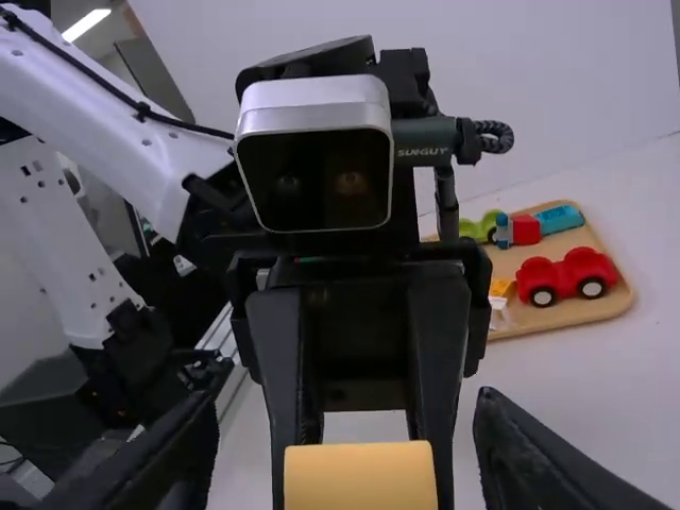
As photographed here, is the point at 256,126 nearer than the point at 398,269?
Yes

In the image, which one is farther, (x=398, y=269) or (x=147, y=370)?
(x=147, y=370)

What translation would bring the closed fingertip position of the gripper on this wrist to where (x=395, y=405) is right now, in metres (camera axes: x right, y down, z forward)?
(0.022, 0.026, 0.078)

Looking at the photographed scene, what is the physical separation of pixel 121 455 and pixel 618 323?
454mm

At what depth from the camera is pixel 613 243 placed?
50.3 cm

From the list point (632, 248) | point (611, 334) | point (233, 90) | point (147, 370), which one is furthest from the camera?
point (233, 90)

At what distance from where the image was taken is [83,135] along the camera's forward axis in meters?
0.256

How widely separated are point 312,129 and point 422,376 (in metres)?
0.074

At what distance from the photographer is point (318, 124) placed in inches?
4.09

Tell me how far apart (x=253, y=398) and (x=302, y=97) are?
1.659 ft

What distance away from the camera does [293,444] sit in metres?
0.110

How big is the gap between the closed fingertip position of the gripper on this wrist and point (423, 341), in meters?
0.041

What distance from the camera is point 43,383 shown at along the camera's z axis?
613 mm

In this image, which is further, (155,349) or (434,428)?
(155,349)

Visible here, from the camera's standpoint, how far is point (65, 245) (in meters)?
0.363

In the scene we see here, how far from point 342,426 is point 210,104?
2.040 ft

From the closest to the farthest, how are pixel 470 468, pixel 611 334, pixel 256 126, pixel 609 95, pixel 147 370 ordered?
pixel 256 126, pixel 470 468, pixel 611 334, pixel 147 370, pixel 609 95

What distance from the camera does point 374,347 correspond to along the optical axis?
16.0 cm

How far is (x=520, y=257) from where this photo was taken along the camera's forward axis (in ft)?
1.817

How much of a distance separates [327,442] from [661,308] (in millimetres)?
352

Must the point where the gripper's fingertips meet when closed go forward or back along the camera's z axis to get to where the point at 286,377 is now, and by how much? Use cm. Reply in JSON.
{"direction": "forward", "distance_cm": 2.7}

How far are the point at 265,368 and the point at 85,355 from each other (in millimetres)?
376

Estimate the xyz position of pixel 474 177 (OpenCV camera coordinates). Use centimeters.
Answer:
(24.4, -15.0, 76.2)

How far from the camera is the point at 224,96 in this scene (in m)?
0.760

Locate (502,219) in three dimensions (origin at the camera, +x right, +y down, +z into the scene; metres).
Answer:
(0.223, -0.056, 0.577)

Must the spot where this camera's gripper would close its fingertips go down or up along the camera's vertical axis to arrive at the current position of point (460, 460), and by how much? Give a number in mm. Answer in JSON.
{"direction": "down", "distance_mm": 136}

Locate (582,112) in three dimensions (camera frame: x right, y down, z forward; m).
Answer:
(0.396, -0.242, 0.677)
